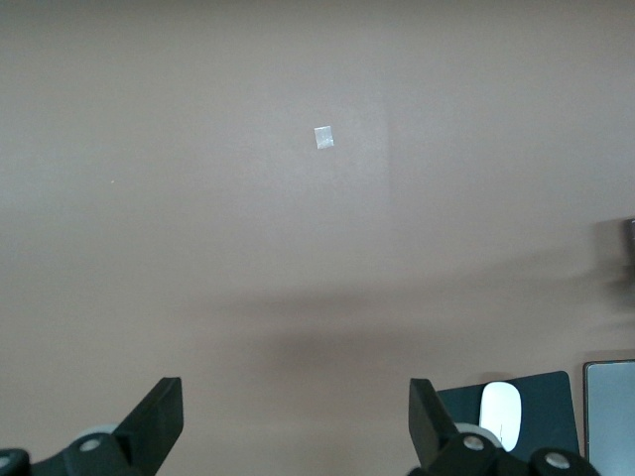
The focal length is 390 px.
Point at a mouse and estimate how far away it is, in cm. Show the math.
Position in the image: (501, 406)
Opposite edges: (498, 438), (503, 382)
Size in the image = √((503 − 498)² + (438 − 382)²) = 56 px
True size ≈ 8.3 cm
Depth = focal length × true size ÷ size in the image = 390 × 8.3 ÷ 56 = 57.8 cm
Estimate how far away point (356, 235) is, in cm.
56.6
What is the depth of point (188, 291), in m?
0.589
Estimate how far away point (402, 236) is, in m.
0.563
